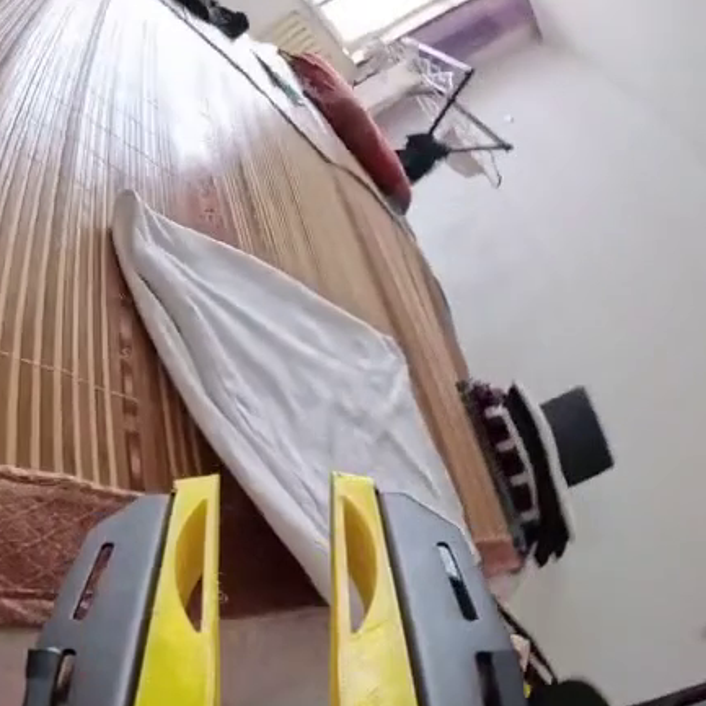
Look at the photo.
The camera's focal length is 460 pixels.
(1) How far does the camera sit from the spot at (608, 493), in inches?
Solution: The depth is 115.4 in.
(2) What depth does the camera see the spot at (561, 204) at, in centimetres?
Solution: Depth: 372.2 cm.
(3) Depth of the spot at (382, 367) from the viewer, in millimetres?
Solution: I'd estimate 867 mm.
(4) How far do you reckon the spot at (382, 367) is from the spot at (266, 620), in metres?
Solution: It comes to 0.608 m.
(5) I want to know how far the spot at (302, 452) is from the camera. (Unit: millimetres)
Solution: I'd estimate 444 mm.
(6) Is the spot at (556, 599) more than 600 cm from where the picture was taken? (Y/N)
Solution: N.
